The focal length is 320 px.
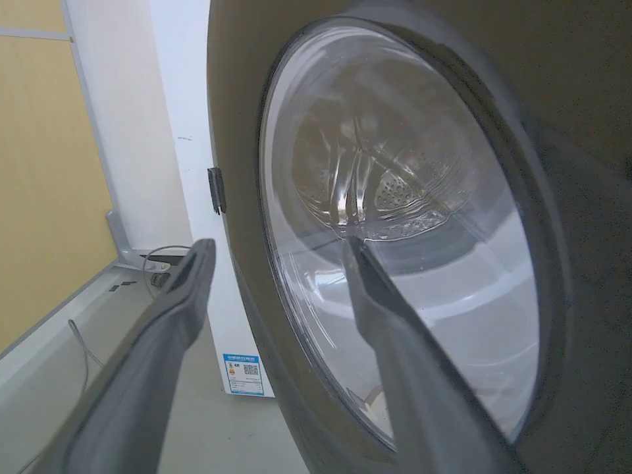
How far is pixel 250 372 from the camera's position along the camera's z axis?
604mm

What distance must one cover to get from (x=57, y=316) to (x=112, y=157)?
511mm

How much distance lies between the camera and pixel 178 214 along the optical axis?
1.05 m

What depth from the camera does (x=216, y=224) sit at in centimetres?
46.1

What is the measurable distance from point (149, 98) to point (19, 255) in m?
0.55

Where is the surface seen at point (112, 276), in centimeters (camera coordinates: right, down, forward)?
(-71.4, 13.9, 106.2)

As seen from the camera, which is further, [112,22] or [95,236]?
[95,236]

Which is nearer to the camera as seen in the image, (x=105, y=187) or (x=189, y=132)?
(x=189, y=132)

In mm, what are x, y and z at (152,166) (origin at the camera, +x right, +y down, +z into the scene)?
(-529, -226, 983)

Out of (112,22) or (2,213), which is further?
(112,22)

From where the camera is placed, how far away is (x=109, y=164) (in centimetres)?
98.4

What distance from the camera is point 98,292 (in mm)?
994

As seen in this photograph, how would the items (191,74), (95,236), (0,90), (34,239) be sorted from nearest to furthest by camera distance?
(191,74), (0,90), (34,239), (95,236)

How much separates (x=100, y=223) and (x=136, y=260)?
0.18 m

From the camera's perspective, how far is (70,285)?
0.87 m

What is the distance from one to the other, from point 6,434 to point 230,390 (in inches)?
18.70

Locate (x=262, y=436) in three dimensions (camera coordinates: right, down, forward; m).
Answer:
(-0.101, 0.371, 0.593)

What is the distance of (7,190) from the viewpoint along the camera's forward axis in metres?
0.68

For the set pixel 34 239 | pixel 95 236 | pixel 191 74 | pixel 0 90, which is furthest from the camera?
pixel 95 236

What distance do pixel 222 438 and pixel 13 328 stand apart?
0.60m

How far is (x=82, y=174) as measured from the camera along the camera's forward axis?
889 mm

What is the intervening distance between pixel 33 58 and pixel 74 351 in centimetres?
76.5

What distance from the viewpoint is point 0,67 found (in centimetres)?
63.0
